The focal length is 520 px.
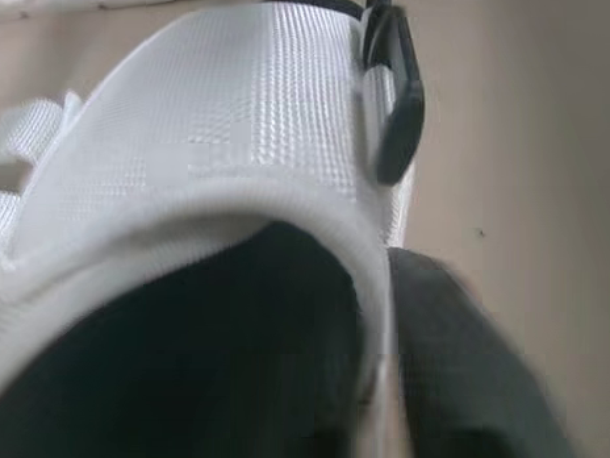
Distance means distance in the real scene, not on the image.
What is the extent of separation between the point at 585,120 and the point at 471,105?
0.038 metres

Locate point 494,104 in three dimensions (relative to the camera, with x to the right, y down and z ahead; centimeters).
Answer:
(6.7, -4.4, 18.1)

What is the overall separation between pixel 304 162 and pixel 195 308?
0.085 ft

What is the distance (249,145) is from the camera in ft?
0.245

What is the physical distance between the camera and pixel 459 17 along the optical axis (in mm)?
218

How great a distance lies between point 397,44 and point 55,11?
25.3cm

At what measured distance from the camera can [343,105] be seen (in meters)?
0.090

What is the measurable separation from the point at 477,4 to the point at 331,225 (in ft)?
0.630

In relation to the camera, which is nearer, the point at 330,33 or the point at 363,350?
the point at 363,350

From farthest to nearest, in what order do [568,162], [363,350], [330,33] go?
[568,162] > [330,33] > [363,350]

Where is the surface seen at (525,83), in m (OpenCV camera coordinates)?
(0.079, -0.052, 0.184)

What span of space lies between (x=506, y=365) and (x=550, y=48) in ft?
0.553

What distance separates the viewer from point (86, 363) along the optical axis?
7.4cm

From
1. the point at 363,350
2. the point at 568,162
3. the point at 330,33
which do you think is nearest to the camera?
the point at 363,350

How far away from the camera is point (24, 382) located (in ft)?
0.237

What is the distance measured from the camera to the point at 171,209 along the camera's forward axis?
71 millimetres

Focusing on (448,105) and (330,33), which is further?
(448,105)

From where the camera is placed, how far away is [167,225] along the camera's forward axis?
2.87 inches

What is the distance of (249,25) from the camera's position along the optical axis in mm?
113

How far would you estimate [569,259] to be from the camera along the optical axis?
0.139 metres

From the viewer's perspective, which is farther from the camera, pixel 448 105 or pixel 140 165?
pixel 448 105

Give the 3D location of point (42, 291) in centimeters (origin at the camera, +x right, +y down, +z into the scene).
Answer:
(-4.0, 1.0, 7.9)
